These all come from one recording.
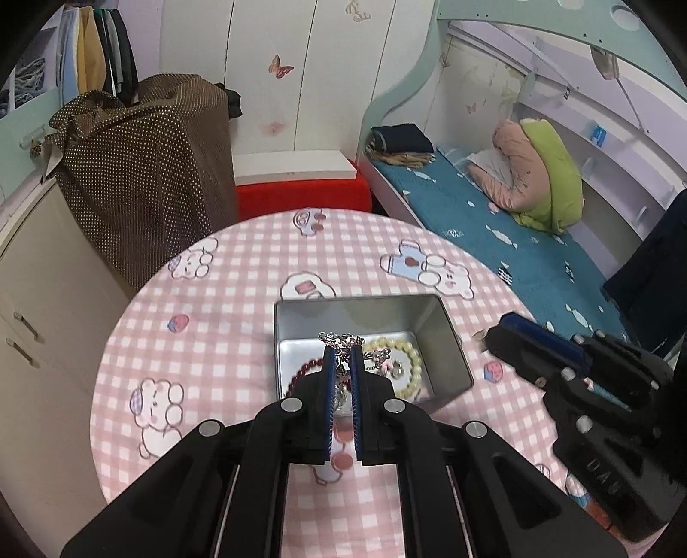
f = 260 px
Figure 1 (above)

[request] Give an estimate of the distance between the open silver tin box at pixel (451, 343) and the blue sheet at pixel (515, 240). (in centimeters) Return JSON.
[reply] {"answer_cm": 110.2}
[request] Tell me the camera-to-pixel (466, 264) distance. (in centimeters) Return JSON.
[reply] {"answer_cm": 37.8}
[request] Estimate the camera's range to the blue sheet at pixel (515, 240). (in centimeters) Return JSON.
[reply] {"answer_cm": 102.5}
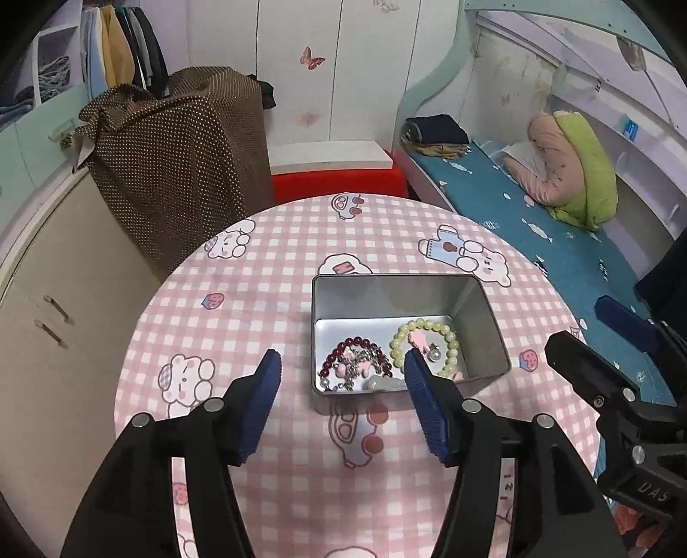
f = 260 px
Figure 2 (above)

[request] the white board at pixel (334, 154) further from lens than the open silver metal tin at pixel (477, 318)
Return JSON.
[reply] {"answer": true}
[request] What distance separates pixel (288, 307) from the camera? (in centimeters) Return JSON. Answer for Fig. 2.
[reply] {"answer_cm": 26.9}
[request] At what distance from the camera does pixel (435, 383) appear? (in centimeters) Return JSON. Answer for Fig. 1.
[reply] {"answer_cm": 23.6}
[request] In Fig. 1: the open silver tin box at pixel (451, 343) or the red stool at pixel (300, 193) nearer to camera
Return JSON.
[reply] {"answer": "open silver tin box"}
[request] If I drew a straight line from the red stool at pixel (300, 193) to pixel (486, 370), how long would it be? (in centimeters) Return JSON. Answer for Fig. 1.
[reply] {"answer_cm": 115.3}
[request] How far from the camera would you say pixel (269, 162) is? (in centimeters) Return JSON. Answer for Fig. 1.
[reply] {"answer_cm": 122.6}
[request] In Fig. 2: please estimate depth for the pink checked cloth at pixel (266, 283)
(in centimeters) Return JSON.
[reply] {"answer_cm": 28.6}
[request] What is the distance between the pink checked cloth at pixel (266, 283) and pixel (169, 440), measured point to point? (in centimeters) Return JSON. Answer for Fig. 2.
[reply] {"answer_cm": 23.5}
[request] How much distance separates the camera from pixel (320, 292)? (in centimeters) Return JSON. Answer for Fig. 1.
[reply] {"answer_cm": 30.5}
